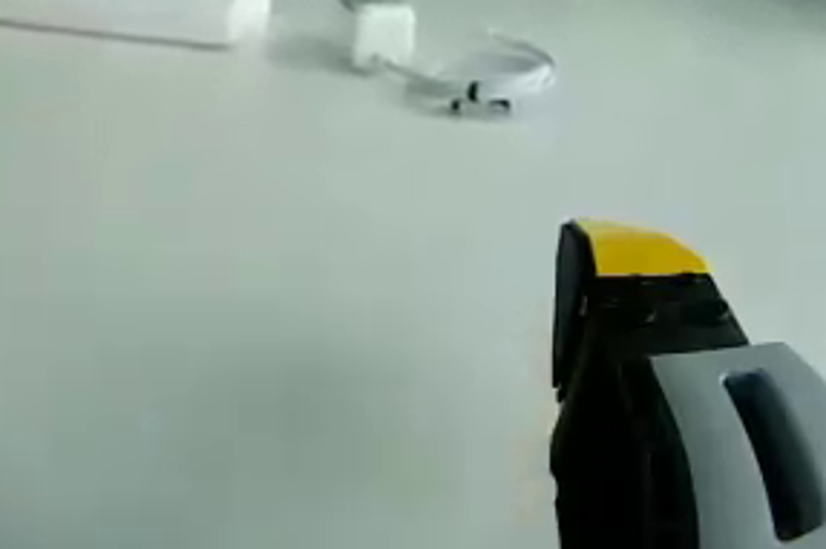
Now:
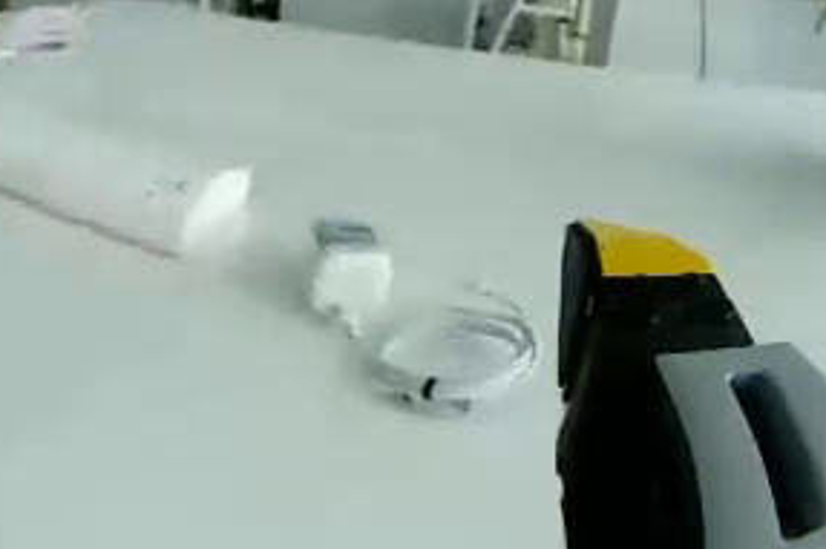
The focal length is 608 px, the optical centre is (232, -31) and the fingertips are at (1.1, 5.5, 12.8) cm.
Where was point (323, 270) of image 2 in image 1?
[358, 26]
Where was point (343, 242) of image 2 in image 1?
[374, 2]
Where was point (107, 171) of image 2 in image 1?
out of view
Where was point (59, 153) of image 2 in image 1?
out of view
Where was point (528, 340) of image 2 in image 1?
[547, 60]
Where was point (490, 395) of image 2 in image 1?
[527, 93]
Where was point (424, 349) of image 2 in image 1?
[462, 68]
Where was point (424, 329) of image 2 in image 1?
[457, 57]
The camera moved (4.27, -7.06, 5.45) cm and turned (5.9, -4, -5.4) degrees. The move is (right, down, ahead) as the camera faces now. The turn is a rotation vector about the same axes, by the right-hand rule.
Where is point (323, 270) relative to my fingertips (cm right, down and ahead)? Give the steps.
In image 1: (358, 26)
Lens distortion: too large to triangulate
Estimated depth ≈ 25.0 cm
Right of the camera ≈ 4.1 cm
Down from the camera ≈ 13.7 cm
Offset = (right, down, depth) - fingertips = (4.1, 13.7, 25.0) - (1.1, 5.5, 12.8) = (3.0, 8.2, 12.2) cm
Would the fingertips close on that exact spot? no
